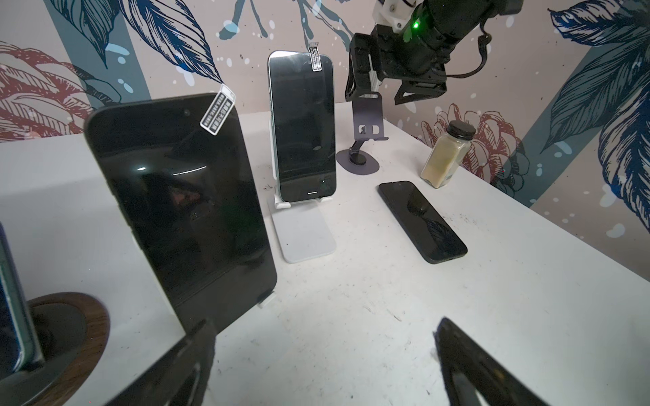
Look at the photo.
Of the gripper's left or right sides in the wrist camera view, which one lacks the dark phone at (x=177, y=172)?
right
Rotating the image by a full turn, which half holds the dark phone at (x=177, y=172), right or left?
left
